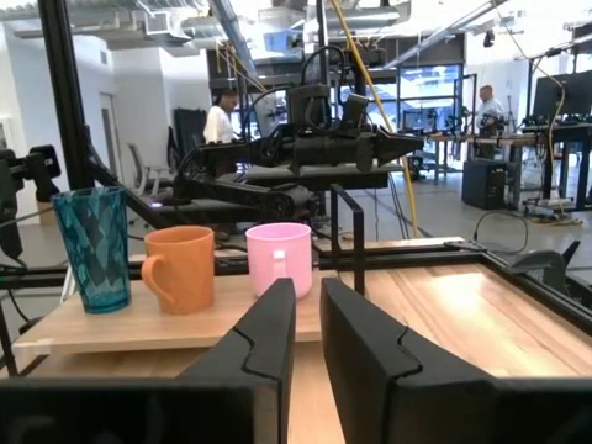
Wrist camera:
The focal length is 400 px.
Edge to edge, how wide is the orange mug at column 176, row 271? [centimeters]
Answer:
Side to side, the width of the orange mug at column 176, row 271 is about 9.1 cm.
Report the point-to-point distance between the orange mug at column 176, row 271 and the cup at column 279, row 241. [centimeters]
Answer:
The actual distance between the orange mug at column 176, row 271 and the cup at column 279, row 241 is close to 12.9 cm.
